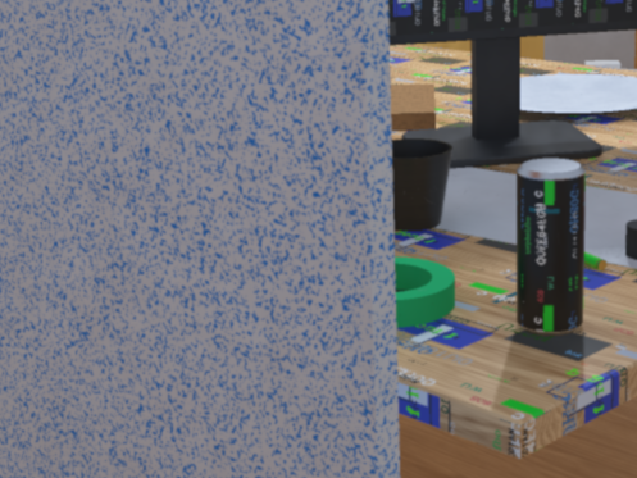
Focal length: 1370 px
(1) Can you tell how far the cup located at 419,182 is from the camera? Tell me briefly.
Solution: Estimated at 1.35 meters.
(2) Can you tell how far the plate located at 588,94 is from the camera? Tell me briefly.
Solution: Estimated at 1.95 meters.
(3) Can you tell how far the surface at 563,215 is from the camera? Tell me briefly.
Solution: Estimated at 1.06 meters.
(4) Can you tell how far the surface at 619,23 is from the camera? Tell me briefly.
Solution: Estimated at 1.66 meters.
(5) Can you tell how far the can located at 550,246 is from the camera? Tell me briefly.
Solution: Estimated at 1.06 meters.
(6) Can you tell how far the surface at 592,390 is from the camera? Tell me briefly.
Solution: Estimated at 1.00 meters.
